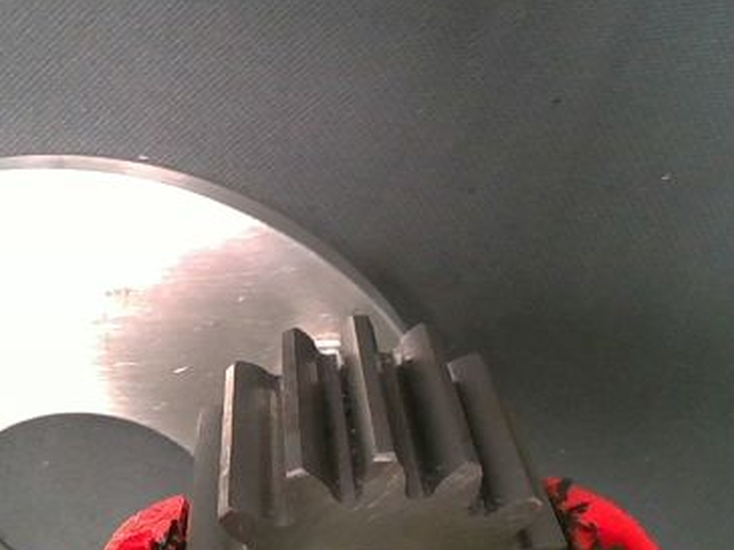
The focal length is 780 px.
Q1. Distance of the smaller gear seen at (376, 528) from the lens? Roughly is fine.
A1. 3 inches

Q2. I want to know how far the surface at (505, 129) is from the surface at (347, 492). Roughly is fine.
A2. 3 inches

